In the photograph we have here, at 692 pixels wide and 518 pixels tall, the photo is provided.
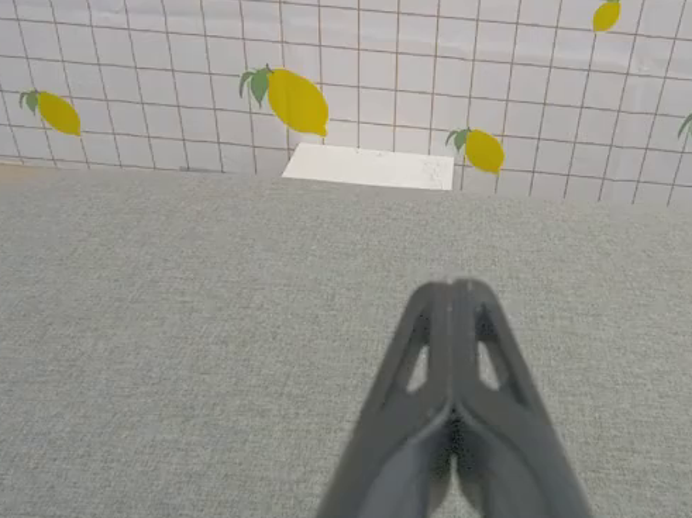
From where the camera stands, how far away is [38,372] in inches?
11.91

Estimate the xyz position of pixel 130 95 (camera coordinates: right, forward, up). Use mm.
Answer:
(-294, 981, 228)

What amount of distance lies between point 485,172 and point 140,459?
0.770m

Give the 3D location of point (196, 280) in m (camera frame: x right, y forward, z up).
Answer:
(-0.073, 0.351, -0.010)

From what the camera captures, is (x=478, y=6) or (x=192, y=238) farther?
(x=478, y=6)

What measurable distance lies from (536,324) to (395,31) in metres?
0.639

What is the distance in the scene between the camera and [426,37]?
2.824 ft

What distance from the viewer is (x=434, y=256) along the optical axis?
365mm

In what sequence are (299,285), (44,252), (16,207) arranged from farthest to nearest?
(16,207)
(44,252)
(299,285)

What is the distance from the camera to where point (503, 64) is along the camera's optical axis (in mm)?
862

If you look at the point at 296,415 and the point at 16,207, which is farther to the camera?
the point at 16,207

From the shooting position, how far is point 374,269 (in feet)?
1.160

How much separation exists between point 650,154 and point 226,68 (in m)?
0.585

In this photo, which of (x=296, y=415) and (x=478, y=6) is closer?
(x=296, y=415)

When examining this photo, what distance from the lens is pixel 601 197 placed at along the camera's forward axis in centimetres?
93.6

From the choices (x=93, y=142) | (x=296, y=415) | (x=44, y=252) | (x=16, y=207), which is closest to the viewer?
(x=296, y=415)

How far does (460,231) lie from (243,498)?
0.203m

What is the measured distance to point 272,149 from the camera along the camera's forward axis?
0.993 m

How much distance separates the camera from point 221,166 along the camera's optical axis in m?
1.023

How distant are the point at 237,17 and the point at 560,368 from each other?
28.96 inches

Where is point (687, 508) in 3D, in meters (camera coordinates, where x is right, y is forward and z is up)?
(0.119, 0.228, -0.088)

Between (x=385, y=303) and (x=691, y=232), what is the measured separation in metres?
0.201

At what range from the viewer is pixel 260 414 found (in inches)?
10.79
